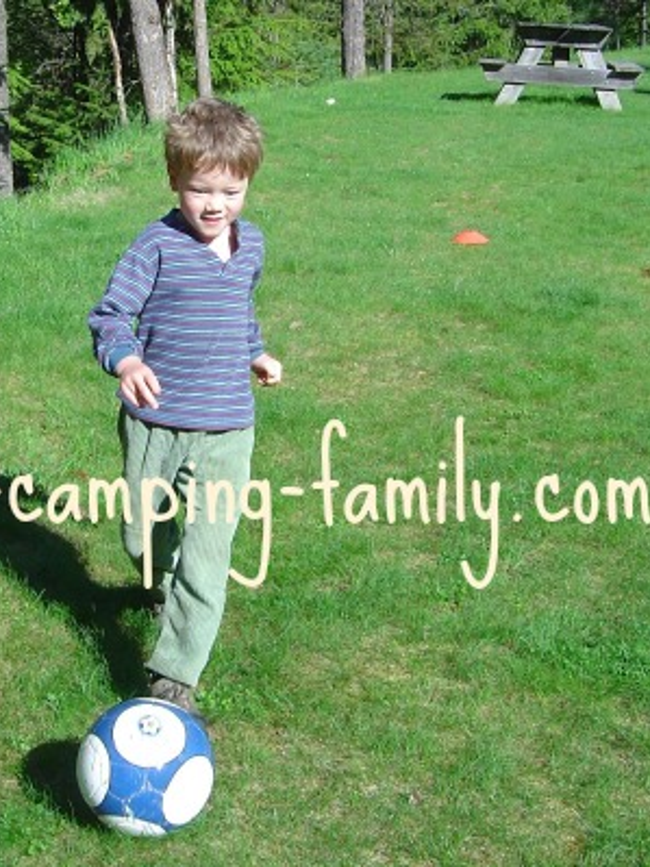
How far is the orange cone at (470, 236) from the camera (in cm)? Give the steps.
Edges: (453, 238), (489, 238)
True size ≈ 28.4 cm
Size in pixels = 489 - 453 = 36 px
Focal length ≈ 1380 px
Distance = focal length · true size / size in pixels = 1380 · 28.4 / 36 = 1088.7 cm
